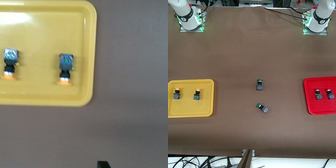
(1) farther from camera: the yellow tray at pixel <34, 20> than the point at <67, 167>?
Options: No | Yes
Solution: No
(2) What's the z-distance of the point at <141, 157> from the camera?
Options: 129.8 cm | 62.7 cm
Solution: 62.7 cm
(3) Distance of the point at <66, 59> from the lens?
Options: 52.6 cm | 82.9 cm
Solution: 52.6 cm
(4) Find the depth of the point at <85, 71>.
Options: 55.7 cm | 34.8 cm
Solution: 55.7 cm
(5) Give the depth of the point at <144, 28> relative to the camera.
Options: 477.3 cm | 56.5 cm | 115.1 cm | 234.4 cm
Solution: 56.5 cm
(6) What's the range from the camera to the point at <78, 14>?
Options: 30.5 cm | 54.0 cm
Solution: 54.0 cm
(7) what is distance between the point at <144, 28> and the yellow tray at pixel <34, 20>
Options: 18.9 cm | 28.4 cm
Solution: 28.4 cm
